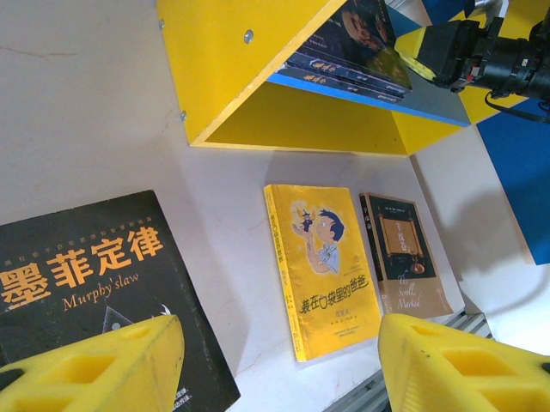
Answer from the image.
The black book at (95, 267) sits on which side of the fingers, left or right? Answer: Left
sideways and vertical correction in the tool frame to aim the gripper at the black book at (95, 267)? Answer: Left by 146 millimetres; down by 89 millimetres
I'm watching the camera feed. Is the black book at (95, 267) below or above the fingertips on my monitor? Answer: Above
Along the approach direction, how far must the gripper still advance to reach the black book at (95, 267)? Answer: About 150 millimetres
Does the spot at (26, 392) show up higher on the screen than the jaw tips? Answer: No
